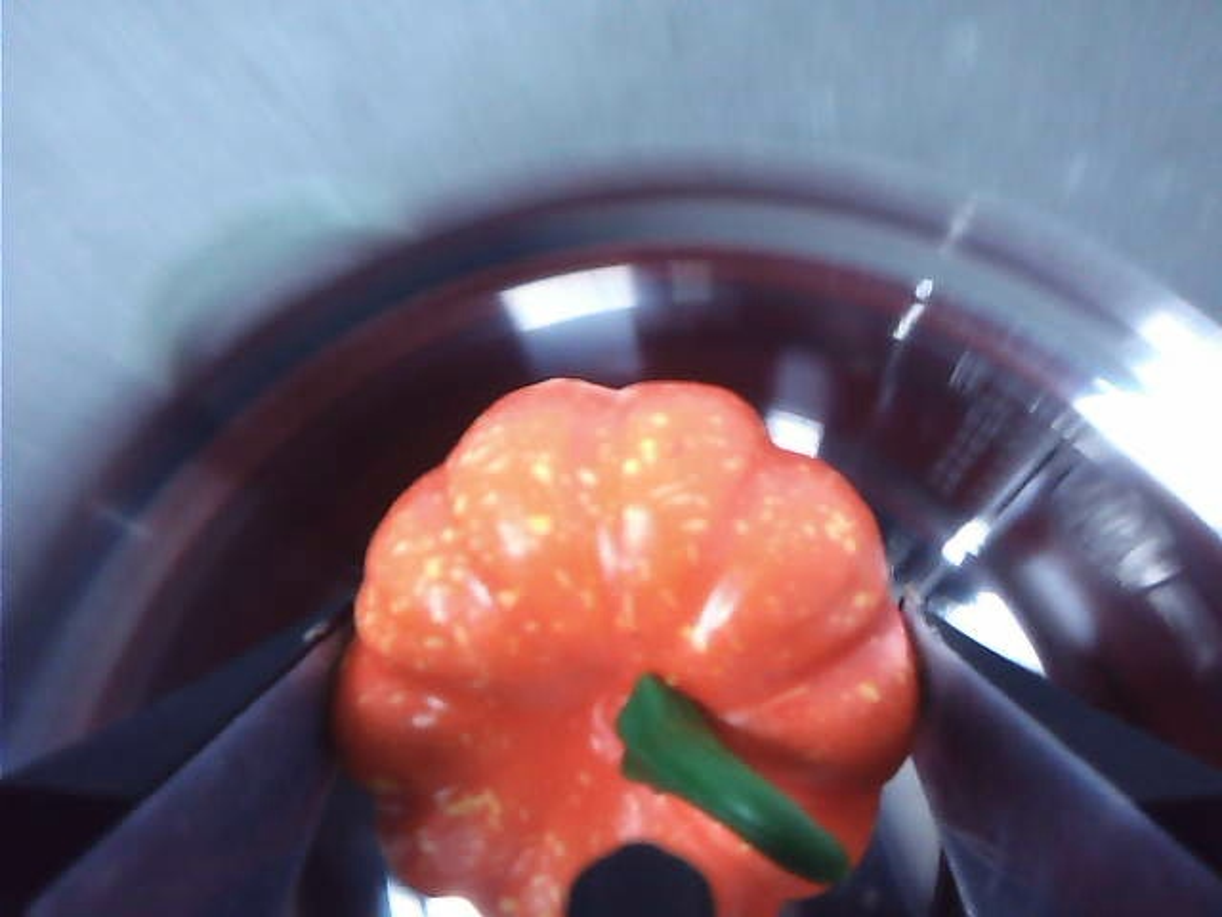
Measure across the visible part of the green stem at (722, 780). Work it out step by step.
Actual size ~ 2.8 cm
Edge pixels: (621, 713), (848, 864)
Apparent size = sqrt((848 - 621)**2 + (864 - 713)**2) = 273 px
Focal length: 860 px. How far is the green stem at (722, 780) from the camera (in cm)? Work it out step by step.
Depth = focal length * actual size / apparent size = 860 * 2.8 / 273 = 8.8 cm
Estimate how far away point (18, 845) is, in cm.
6.7
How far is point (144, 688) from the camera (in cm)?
17.5
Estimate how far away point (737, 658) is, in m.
0.104
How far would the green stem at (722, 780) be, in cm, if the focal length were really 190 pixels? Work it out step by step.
Depth = focal length * actual size / apparent size = 190 * 2.8 / 273 = 1.9 cm
